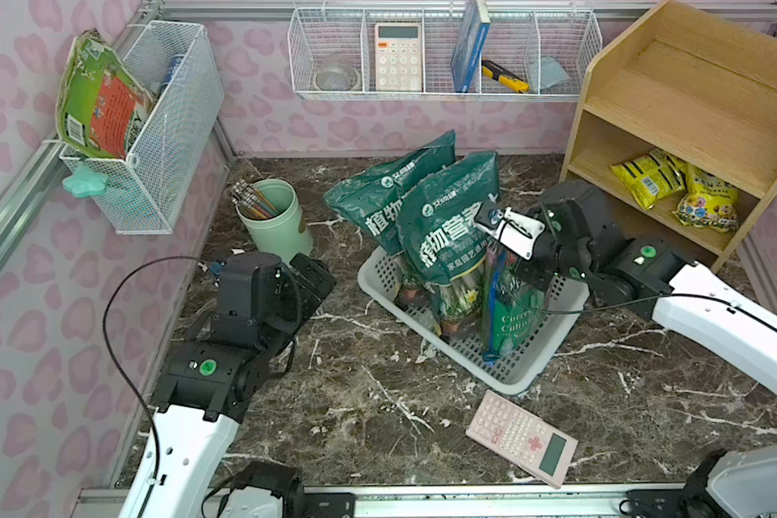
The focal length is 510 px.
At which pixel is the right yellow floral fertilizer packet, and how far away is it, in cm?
(709, 201), 85.1 cm
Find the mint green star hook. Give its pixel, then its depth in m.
(83, 182), 0.636 m
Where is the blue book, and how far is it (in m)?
(471, 40), 0.881 m
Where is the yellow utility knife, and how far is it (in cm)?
(506, 77), 98.9 cm
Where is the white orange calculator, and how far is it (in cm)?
(398, 45), 95.5 cm
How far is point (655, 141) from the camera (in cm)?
80.8
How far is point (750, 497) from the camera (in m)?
0.587
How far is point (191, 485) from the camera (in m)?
0.438
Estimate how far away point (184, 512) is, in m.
0.430
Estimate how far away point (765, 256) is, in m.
1.091
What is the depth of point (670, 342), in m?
0.926
